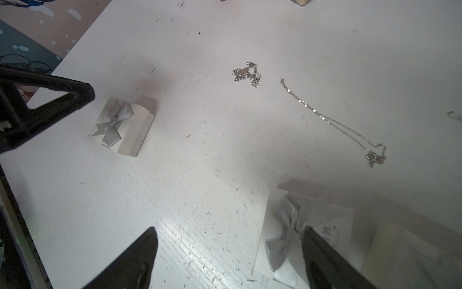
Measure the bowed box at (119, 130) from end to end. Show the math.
Actual size ≈ 7.2 cm
Edge pixels: (110, 149), (132, 103)
Apparent size = sqrt((132 - 110)^2 + (149 - 103)^2) = 51 px
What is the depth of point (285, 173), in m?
0.201
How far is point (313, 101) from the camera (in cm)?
21.6
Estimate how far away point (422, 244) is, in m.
0.125
